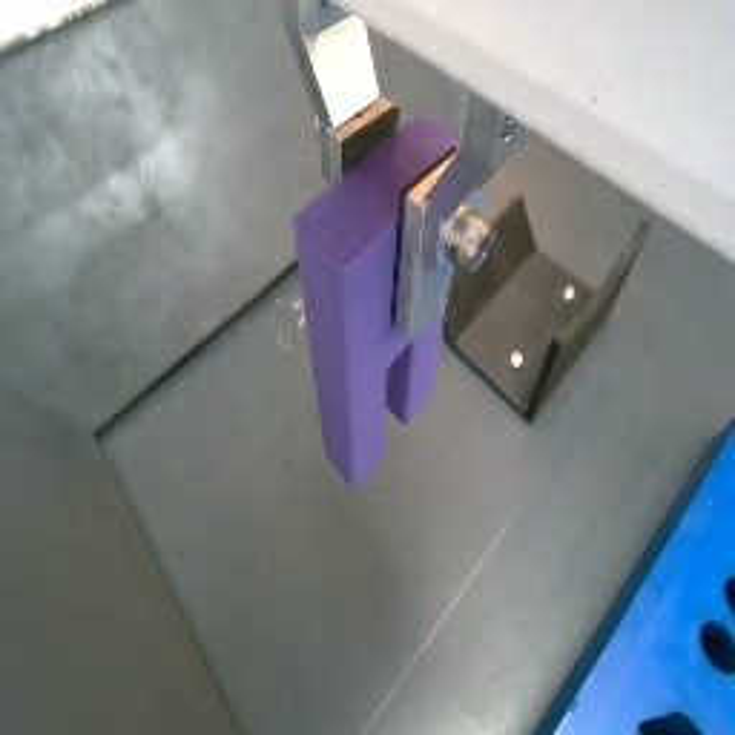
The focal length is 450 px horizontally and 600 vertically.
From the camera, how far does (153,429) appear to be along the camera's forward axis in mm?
353

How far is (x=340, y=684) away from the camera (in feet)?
0.881

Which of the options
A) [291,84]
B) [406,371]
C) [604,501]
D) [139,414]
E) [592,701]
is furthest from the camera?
[291,84]

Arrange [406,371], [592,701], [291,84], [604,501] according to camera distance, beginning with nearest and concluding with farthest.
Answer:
[406,371], [592,701], [604,501], [291,84]

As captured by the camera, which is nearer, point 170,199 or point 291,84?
point 170,199

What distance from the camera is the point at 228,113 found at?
38.4cm

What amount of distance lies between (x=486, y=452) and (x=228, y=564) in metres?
0.192

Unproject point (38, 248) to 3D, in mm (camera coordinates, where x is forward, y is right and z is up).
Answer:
(327, -235, 67)

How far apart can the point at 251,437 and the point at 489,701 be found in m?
0.209

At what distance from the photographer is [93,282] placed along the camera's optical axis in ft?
1.123

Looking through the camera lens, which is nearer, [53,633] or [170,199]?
[53,633]

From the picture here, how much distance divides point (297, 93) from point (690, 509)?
386 mm

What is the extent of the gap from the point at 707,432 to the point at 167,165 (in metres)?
0.446

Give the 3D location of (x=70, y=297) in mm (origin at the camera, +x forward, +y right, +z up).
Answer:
(336, -218, 42)

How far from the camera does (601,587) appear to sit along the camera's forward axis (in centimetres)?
28.6

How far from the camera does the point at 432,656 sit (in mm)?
273

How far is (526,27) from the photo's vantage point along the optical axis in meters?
0.064

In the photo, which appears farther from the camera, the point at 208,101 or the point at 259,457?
the point at 208,101

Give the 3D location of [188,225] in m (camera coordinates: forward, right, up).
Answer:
(0.372, -0.142, 0.091)

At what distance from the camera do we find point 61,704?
0.210 m

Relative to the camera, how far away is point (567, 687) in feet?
0.816

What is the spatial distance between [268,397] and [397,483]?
0.116 m

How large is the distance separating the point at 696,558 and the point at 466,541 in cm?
12.7
